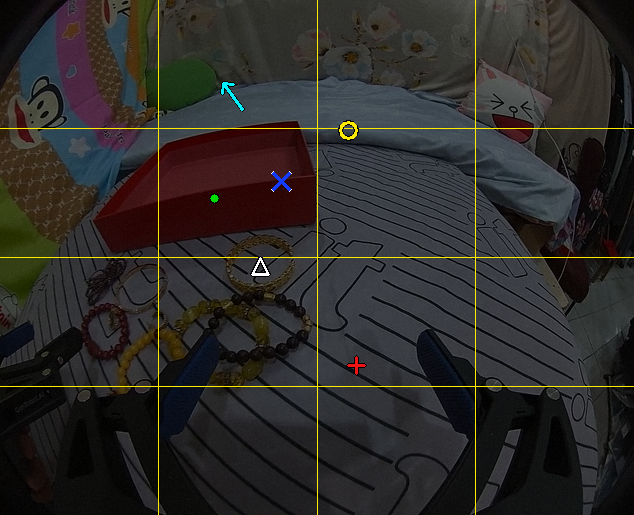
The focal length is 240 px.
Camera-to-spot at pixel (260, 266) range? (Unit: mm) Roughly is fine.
196 mm
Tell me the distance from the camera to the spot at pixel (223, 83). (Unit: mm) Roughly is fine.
866 mm
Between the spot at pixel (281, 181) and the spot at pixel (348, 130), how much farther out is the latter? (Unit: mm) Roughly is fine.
184 mm
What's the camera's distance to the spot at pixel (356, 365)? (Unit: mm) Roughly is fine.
140 mm
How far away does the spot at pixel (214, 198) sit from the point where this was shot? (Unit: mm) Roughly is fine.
192 mm
